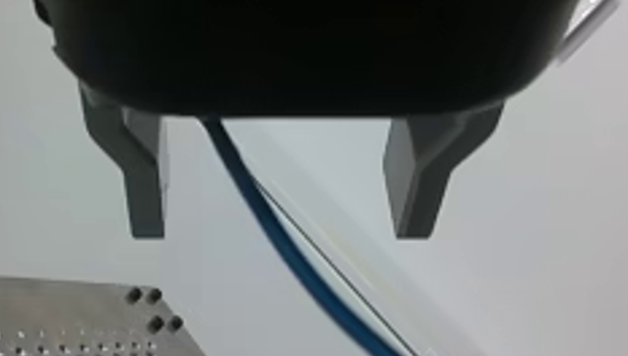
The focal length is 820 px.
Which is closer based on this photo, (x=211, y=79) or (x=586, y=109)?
(x=211, y=79)

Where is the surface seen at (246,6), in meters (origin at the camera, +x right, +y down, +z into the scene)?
(-0.007, -0.017, 0.081)

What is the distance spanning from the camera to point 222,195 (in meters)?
1.169

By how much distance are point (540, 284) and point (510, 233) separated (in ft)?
0.276

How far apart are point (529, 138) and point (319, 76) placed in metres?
1.225

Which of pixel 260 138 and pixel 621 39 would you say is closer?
pixel 621 39

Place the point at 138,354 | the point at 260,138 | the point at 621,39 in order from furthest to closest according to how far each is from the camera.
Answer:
the point at 260,138
the point at 621,39
the point at 138,354

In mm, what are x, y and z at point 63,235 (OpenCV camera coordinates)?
(-398, 92, 1269)

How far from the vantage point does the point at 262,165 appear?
1.228 metres

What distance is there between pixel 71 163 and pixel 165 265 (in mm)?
250

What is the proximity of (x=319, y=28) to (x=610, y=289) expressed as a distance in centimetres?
120.0

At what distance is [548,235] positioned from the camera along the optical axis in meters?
1.239

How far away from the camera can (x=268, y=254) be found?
1.127m

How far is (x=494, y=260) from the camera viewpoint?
1.258 m

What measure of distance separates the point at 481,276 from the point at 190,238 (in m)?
0.439

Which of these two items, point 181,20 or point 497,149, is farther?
point 497,149

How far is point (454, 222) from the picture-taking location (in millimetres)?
1286

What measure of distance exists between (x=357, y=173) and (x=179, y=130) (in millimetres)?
315

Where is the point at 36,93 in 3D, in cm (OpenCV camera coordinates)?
(-46.5, -14.3, 133.5)

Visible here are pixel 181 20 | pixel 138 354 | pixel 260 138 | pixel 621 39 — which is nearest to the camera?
pixel 181 20

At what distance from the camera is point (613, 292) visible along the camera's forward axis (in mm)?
1197

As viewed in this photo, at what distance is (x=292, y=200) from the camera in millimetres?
1176

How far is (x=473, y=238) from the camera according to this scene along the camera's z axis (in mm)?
1273
